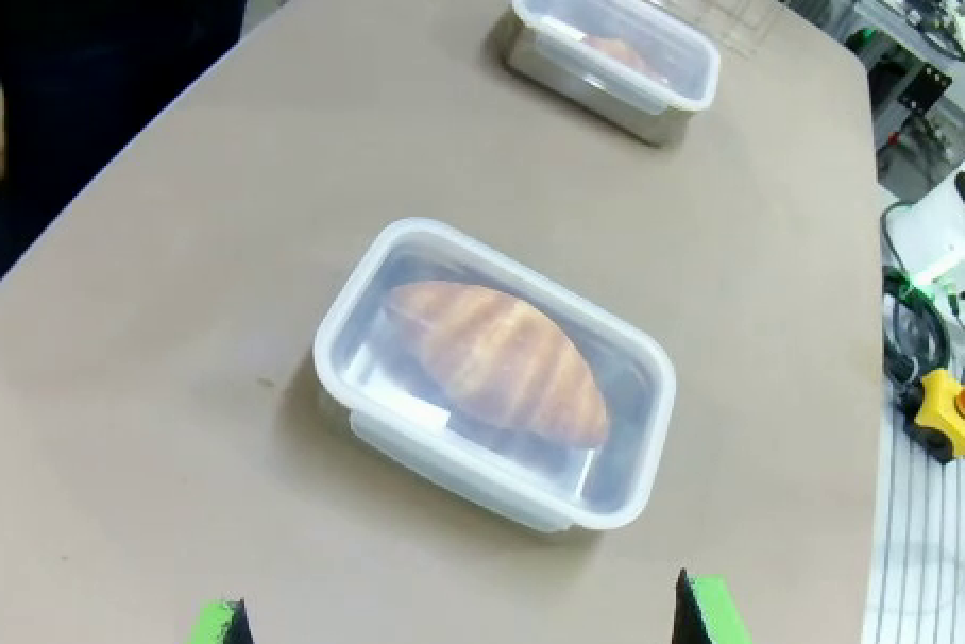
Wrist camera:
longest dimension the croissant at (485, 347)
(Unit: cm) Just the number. 12.2
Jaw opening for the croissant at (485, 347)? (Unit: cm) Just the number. 7.1
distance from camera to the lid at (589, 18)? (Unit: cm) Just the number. 64.6
